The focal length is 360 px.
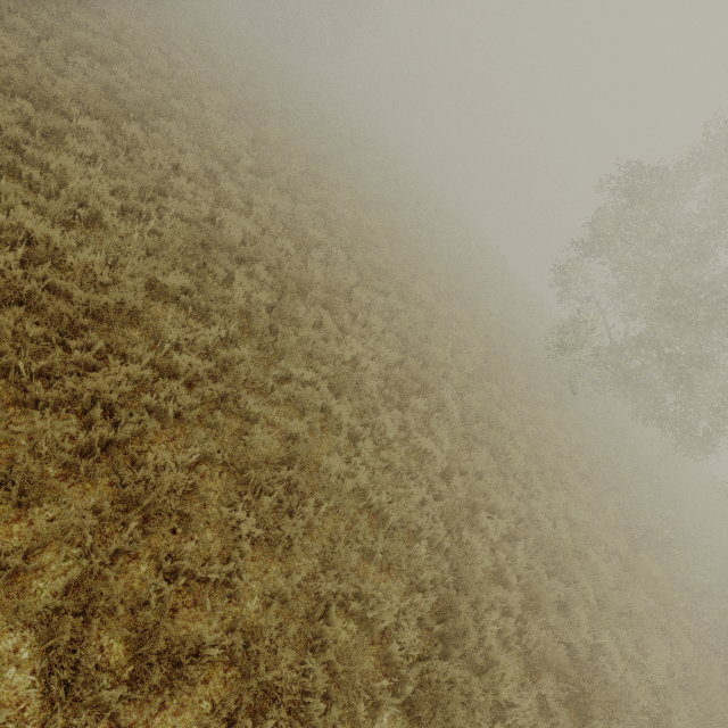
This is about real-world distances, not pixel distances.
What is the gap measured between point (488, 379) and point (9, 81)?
13176 mm

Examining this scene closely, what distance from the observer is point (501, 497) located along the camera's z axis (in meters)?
7.94

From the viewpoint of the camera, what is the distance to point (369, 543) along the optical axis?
5129mm

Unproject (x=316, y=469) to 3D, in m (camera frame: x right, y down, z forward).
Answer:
(-0.74, 1.65, 5.70)

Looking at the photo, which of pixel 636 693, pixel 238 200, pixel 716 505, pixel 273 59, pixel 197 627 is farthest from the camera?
pixel 273 59

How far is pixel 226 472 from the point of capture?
475cm

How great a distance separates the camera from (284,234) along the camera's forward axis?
30.4ft

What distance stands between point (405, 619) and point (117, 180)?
8.62 metres

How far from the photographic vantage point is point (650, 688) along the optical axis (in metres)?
6.88

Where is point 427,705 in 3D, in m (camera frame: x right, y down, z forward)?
(0.71, 3.86, 4.11)

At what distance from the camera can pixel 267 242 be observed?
8016mm

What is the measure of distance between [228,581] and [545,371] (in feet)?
53.9

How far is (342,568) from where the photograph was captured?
14.9ft

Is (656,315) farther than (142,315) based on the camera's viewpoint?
Yes

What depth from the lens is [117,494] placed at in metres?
3.86

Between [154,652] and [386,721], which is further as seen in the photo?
[386,721]

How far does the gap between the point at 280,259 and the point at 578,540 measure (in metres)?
9.66

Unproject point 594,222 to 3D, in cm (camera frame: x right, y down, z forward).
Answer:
(994, -611, 1570)

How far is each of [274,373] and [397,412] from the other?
9.06 ft

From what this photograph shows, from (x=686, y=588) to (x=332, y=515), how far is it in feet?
36.2

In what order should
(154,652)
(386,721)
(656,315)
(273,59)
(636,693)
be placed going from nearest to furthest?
(154,652)
(386,721)
(636,693)
(656,315)
(273,59)

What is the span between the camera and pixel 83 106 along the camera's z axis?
8078 mm

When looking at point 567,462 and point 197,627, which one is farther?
point 567,462
